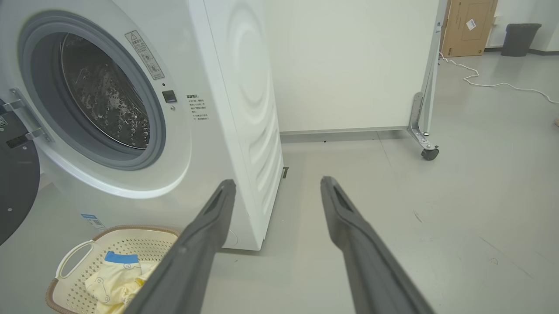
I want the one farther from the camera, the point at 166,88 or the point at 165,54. point at 166,88
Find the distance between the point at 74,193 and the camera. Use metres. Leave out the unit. 0.628
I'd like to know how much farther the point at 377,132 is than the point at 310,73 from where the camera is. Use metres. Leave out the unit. 0.231
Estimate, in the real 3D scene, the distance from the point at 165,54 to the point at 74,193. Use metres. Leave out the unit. 0.575
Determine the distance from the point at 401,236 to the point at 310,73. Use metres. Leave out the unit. 0.750
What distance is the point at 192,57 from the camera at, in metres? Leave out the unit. 0.341
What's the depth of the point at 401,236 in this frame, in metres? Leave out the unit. 0.653
